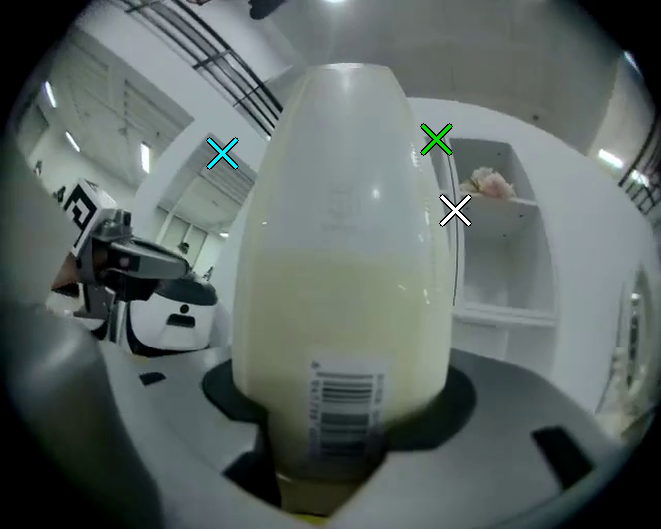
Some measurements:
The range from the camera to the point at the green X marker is 0.427 meters.
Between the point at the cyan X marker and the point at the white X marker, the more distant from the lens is the point at the cyan X marker.
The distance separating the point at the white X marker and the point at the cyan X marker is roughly 1.990 meters.
